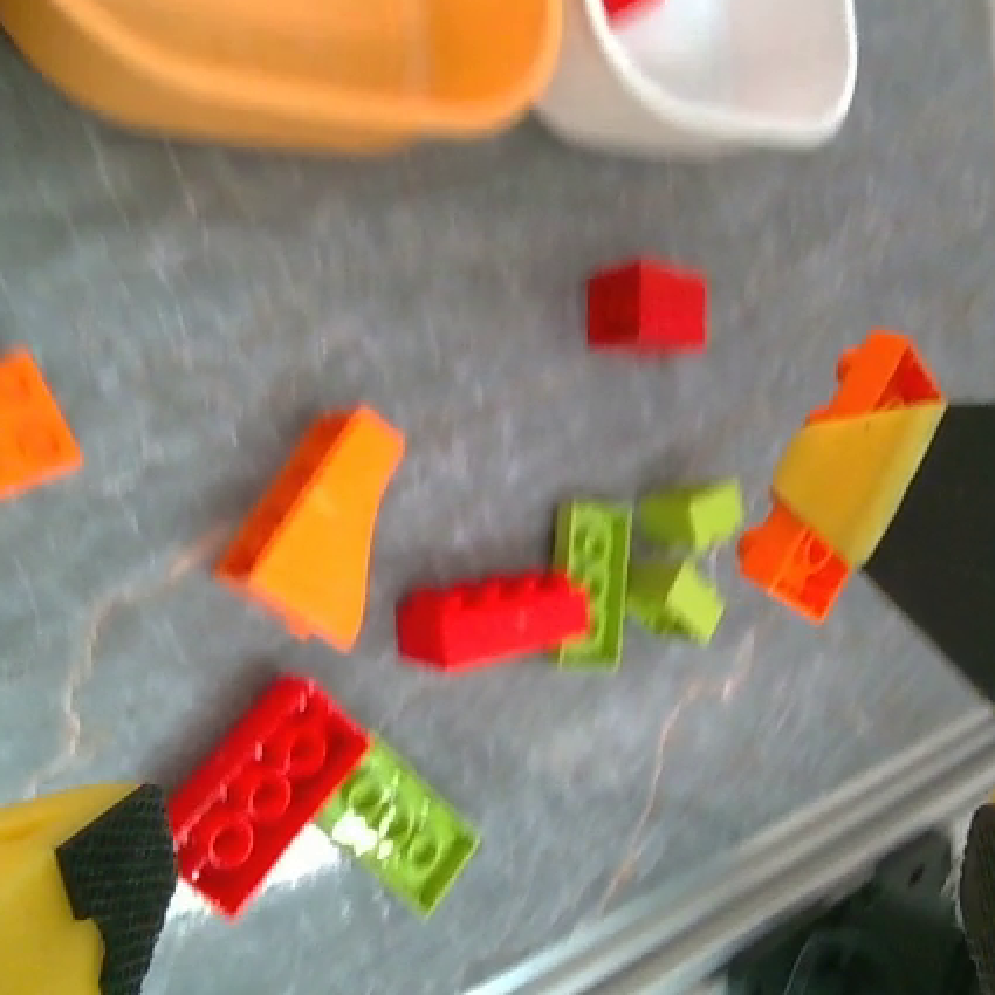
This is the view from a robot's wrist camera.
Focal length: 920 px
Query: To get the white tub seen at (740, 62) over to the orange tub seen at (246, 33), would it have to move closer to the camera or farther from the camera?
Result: Closer
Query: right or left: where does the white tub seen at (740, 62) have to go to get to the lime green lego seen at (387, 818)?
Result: Left
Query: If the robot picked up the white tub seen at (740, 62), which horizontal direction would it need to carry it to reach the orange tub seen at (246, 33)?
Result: Left
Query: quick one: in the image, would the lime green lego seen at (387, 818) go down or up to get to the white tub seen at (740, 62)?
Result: Up
